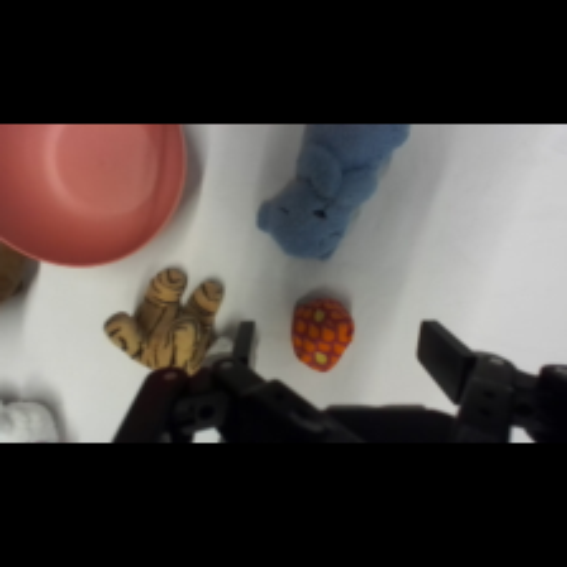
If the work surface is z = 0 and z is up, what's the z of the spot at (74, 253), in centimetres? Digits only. 4.1
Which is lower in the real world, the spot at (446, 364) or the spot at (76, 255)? spot at (76, 255)
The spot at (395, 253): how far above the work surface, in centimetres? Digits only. 0.0
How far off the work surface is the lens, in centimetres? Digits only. 31.2
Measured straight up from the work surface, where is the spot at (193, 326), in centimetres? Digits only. 6.0
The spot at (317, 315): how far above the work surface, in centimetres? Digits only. 4.3
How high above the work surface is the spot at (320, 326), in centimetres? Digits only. 5.0
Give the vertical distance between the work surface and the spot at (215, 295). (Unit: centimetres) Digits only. 2.1
